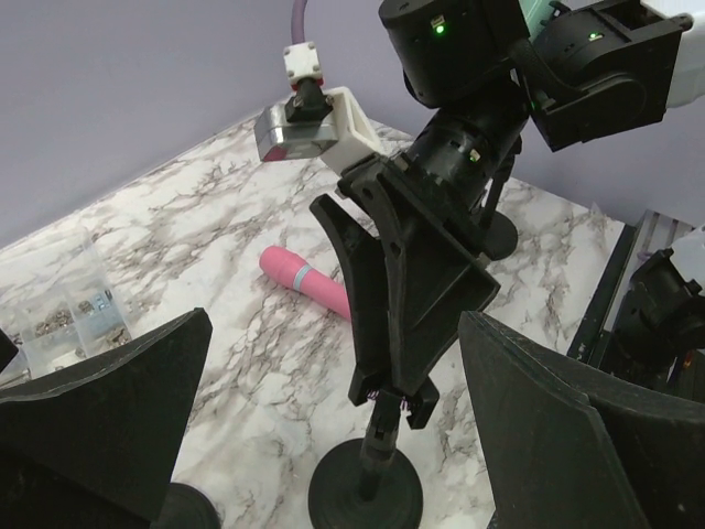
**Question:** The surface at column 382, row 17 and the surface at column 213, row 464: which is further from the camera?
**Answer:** surface at column 213, row 464

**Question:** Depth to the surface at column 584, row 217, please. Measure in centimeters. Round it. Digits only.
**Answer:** 72

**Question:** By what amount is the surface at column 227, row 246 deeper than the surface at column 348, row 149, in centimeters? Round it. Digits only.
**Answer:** 39

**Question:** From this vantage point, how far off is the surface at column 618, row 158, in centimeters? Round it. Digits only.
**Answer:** 71

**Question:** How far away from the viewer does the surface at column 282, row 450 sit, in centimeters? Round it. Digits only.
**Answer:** 44

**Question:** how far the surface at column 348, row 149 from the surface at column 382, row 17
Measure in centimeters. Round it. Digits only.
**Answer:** 7

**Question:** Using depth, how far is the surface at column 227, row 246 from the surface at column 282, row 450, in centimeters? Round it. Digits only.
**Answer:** 31

